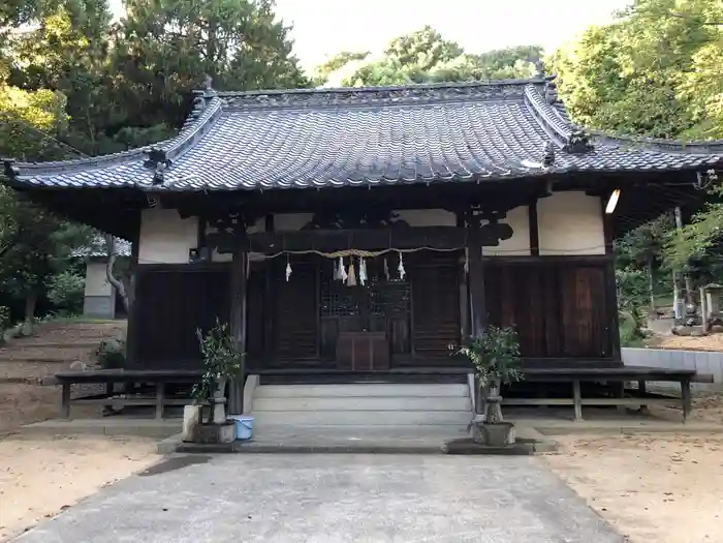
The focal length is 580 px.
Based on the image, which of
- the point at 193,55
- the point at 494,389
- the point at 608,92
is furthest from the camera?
the point at 608,92

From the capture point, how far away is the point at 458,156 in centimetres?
1080

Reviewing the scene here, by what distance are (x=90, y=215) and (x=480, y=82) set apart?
10082 mm

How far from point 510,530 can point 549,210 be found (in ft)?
24.1

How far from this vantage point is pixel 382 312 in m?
11.2

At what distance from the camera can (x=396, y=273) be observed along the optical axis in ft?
36.9

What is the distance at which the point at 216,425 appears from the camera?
8.41m

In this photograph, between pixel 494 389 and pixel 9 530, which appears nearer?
pixel 9 530

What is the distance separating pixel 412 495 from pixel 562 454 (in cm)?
310

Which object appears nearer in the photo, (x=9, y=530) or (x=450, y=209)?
(x=9, y=530)

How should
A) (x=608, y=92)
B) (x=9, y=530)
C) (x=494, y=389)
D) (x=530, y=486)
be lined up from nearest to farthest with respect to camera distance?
(x=9, y=530) → (x=530, y=486) → (x=494, y=389) → (x=608, y=92)

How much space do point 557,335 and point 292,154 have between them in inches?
250

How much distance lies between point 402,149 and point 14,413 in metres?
9.96

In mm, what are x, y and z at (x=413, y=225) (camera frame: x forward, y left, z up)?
(10469, -944, 822)

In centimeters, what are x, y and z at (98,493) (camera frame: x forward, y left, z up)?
(608, 276, -233)

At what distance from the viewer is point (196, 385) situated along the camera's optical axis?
29.2 feet

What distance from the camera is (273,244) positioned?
9742 millimetres

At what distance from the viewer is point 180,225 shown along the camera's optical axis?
1141cm

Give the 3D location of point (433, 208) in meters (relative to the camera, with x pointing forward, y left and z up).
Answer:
(10.55, -1.31, 1.15)

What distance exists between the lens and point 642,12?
7.93 metres

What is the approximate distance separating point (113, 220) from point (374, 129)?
6.23 meters

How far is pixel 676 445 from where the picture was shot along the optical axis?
847 cm

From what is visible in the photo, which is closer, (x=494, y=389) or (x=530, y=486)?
(x=530, y=486)
